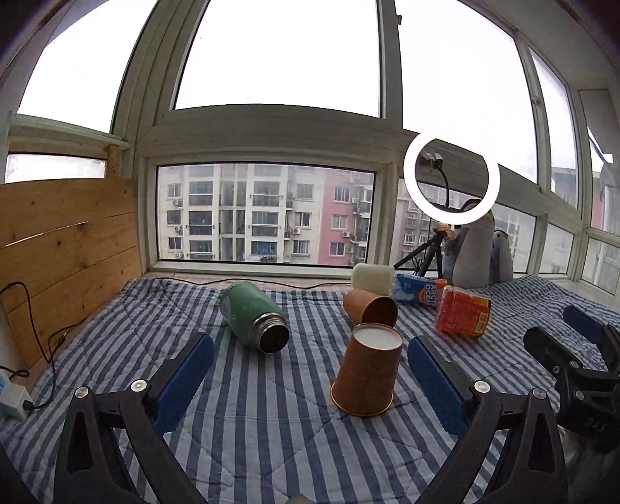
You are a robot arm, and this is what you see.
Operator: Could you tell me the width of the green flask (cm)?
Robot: 7.3 centimetres
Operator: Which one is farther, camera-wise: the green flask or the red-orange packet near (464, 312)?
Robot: the red-orange packet
